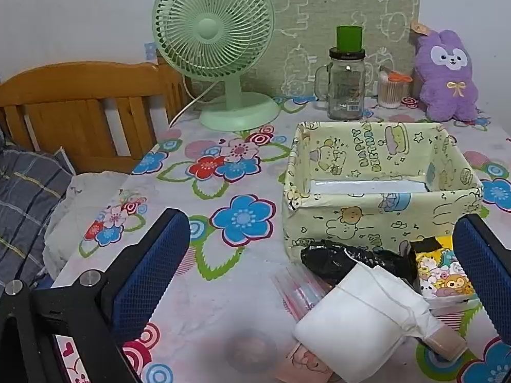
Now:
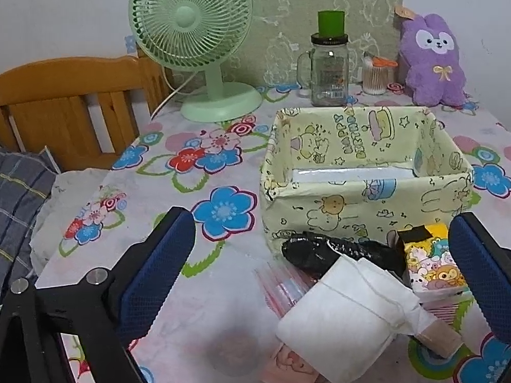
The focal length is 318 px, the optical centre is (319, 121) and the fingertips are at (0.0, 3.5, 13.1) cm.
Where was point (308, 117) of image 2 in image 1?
[327, 131]
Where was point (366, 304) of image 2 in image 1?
[380, 308]
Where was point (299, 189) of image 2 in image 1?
[320, 200]
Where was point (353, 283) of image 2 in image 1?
[368, 288]
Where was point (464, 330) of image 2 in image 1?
[469, 336]
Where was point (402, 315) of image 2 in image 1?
[413, 319]
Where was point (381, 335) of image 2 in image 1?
[392, 337]
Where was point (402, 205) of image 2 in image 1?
[415, 217]
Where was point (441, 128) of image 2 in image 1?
[453, 144]
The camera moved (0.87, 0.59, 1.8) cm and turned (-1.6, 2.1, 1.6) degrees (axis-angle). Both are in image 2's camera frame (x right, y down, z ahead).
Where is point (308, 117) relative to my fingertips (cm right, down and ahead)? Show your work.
Match in image 1: (327, 131)
Lens distortion: small
Corrected for the turn = (327, 131) rotated by (1.6, -2.1, -1.6) degrees = (315, 122)
Shift in x = 315 - 308 = 7 px, too small to triangulate
Depth: about 39.2 cm
Right of the camera = (x - centre x) * depth / focal length = (308 - 319) * 39.2 / 318 = -1.4 cm
Down from the camera = (y - centre y) * depth / focal length = (117 - 121) * 39.2 / 318 = -0.5 cm
Offset = (right, down, depth) - fingertips = (-1.4, -0.5, 39.2) - (0.0, 3.5, 13.1) = (-1.4, -4.0, 26.1) cm
If I closed now, would that point be between the fingertips? no
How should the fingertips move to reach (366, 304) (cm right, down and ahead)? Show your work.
Match in image 1: (380, 308)
Lens distortion: too large to triangulate
Depth: about 19.4 cm
Right of the camera: about 3.3 cm
Down from the camera: about 12.8 cm
Offset = (right, down, depth) - fingertips = (3.3, 12.8, 19.4) - (0.0, 3.5, 13.1) = (3.3, 9.3, 6.3) cm
If I closed now, would that point be between the fingertips? no
